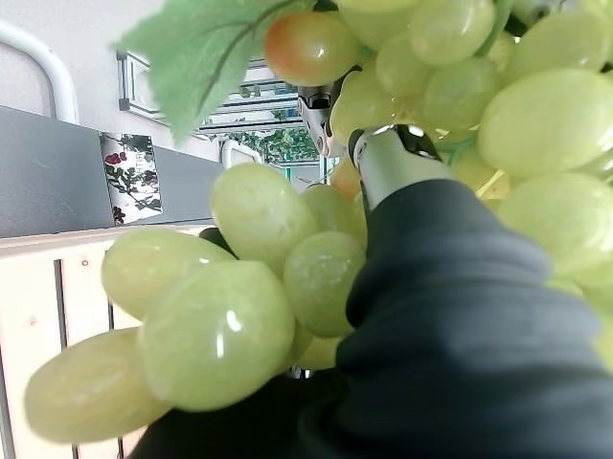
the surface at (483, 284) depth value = 51 mm.
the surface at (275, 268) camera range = 84 mm.
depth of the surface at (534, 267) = 55 mm.
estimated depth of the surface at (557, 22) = 89 mm.
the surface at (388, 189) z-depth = 71 mm.
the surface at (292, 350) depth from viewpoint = 82 mm.
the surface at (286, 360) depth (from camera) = 80 mm.
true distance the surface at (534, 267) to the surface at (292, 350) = 60 mm.
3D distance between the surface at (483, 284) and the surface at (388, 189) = 29 mm.
